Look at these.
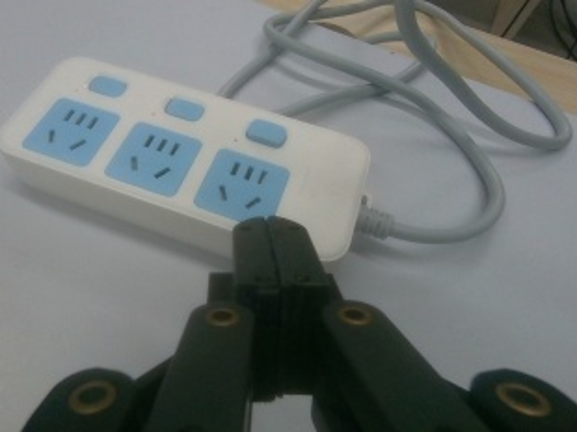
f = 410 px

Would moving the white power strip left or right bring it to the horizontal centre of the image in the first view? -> right
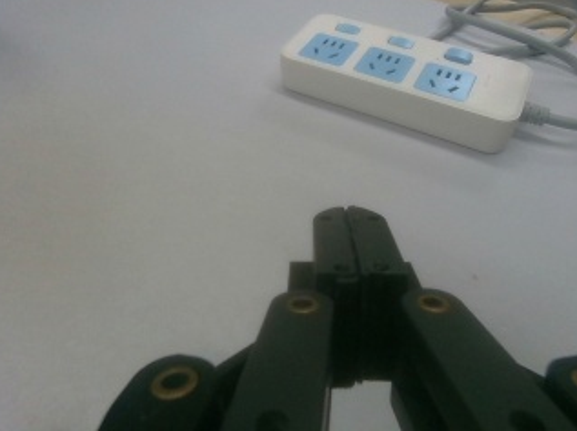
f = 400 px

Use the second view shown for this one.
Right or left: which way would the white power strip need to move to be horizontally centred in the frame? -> left
